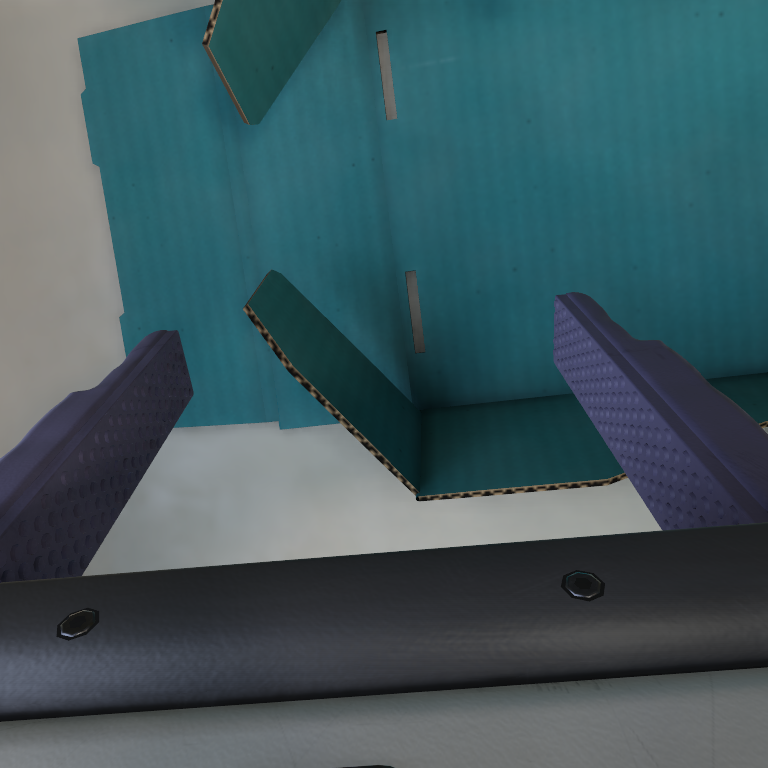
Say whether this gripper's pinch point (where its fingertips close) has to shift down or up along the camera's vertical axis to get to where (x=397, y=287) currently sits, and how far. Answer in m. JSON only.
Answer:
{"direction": "up", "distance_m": 0.031}

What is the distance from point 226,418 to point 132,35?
0.18 metres

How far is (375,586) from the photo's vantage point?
0.242 ft

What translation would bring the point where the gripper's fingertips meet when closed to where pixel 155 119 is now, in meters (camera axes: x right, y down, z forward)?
(-0.099, -0.108, 0.075)

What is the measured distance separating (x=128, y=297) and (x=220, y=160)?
0.08 metres

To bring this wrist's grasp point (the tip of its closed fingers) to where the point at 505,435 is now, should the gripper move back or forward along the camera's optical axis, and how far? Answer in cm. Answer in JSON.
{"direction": "forward", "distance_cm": 4.8}

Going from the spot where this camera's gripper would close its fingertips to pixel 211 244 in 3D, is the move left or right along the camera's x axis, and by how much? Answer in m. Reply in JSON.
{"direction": "left", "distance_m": 0.074}

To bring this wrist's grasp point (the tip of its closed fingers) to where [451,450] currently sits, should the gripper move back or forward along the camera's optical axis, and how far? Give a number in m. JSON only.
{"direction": "forward", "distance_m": 0.045}

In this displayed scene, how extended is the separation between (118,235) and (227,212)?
5.4 cm

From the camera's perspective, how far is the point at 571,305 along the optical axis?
18.9 cm

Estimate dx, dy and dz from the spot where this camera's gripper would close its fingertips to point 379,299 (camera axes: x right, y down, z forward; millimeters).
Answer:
(3, -25, 74)

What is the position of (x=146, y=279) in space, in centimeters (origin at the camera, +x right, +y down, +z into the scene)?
(-11.2, -4.9, 29.3)

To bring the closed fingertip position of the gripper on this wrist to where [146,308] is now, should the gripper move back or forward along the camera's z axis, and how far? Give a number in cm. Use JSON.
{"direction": "forward", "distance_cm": 8.7}

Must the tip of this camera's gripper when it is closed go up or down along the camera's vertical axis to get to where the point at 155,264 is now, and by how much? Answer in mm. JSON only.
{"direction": "up", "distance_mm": 43}

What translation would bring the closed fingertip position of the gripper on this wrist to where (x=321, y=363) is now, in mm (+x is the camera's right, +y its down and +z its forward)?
(-18, 5, 26)

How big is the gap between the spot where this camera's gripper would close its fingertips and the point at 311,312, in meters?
0.06

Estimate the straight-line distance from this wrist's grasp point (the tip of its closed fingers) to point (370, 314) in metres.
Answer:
0.08

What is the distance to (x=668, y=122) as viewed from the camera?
0.26 metres

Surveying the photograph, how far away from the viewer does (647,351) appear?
152 millimetres

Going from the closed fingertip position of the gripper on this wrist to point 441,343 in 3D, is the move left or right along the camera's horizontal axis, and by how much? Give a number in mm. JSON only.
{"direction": "right", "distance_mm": 31}
